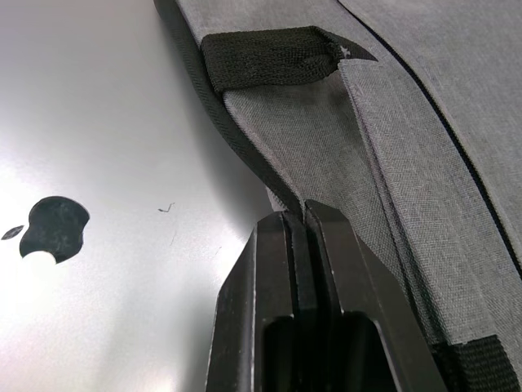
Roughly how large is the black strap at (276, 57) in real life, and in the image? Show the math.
Actual size ≈ 6.3 cm
Edges: (206, 64), (364, 49)
Size in pixels = sqrt((364 - 206)^2 + (64 - 49)^2) = 159 px
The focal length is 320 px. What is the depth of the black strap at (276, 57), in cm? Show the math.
Depth = focal length * actual size / size in pixels = 320 * 6.3 / 159 = 12.7 cm
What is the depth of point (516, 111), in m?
0.131
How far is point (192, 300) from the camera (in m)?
0.101
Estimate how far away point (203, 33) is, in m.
0.127
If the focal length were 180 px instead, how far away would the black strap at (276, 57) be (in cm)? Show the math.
Depth = focal length * actual size / size in pixels = 180 * 6.3 / 159 = 7.1 cm
